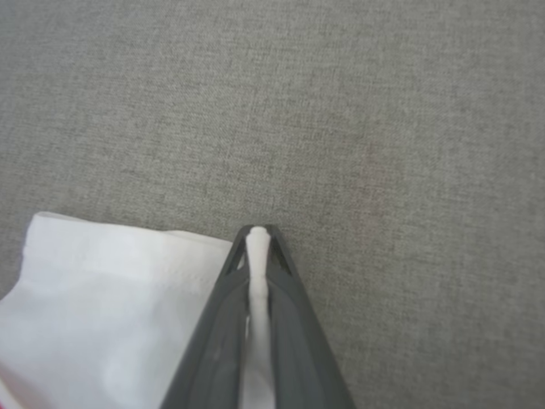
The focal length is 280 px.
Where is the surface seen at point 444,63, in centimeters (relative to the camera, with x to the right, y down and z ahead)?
(6.2, -5.1, 9.7)

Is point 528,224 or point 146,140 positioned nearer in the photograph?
point 528,224

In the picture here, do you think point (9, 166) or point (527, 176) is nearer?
point (527, 176)

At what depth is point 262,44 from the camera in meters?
0.11

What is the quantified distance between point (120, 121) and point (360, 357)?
121 mm

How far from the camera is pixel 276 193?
9.5cm

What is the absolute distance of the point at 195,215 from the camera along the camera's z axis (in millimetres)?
97

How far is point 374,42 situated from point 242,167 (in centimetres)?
6.9

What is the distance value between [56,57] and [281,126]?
112 mm

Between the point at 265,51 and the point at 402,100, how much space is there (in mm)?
55

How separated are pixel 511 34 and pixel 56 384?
7.87 inches

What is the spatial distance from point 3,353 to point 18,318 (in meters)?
0.01

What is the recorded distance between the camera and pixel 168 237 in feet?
0.31

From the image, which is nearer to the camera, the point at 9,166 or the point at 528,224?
the point at 528,224

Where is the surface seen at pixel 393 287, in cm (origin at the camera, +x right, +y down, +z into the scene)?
(3.7, 2.6, 8.6)

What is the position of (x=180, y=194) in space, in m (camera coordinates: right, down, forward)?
(-0.033, -0.004, 0.099)

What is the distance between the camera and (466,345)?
8.1 cm

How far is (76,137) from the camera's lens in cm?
11.0

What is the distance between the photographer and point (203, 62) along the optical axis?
0.11m

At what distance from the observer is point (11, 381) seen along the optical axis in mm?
85

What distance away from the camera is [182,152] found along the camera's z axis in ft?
0.34
